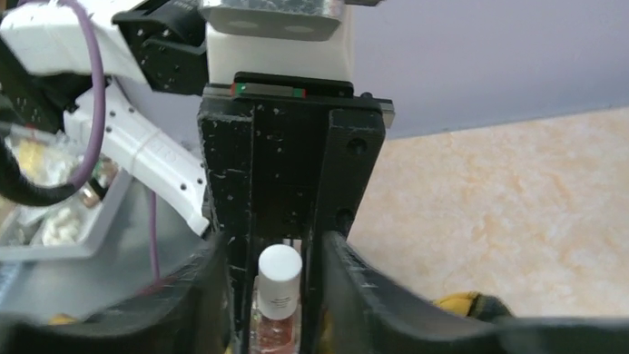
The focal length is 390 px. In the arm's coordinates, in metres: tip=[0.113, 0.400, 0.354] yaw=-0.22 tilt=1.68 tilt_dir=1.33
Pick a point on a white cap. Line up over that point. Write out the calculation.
White cap: pixel (280, 264)
Going straight down, the gripper lands at: (277, 240)
Offset right in the picture ≈ 0.002 m
Offset up in the picture ≈ -0.013 m
Picture right, in the arm's axes = (cos(yaw), sin(yaw)) = (cos(-0.22), sin(-0.22)) = (0.976, -0.218)
Picture up, in the arm's axes = (-sin(yaw), cos(yaw)) = (0.218, 0.976)
Move = offset right × picture right + offset up × picture up = 0.002 × (0.976, -0.218) + (-0.013) × (0.218, 0.976) = (-0.001, -0.013) m
New position = tip + move = (0.113, 0.400) + (-0.001, -0.013) = (0.112, 0.387) m
Distance to move = √((-0.001)² + (-0.013)²) = 0.013 m
Lined up to begin with (within 0.02 m)? 0.013 < 0.02, so yes
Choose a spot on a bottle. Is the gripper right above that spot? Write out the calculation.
Bottle: pixel (275, 326)
Going straight down, the gripper lands at: (277, 240)
Offset right in the picture ≈ -0.007 m
Offset up in the picture ≈ -0.019 m
Picture right, in the arm's axes = (cos(yaw), sin(yaw)) = (cos(-0.22), sin(-0.22)) = (0.976, -0.218)
Picture up, in the arm's axes = (-sin(yaw), cos(yaw)) = (0.218, 0.976)
Move = offset right × picture right + offset up × picture up = -0.007 × (0.976, -0.218) + (-0.019) × (0.218, 0.976) = (-0.011, -0.017) m
New position = tip + move = (0.113, 0.400) + (-0.011, -0.017) = (0.102, 0.383) m
Distance to move = √((-0.011)² + (-0.017)²) = 0.02025 m
Lined up (within 0.02 m)? 0.02025 ≥ 0.02, so no
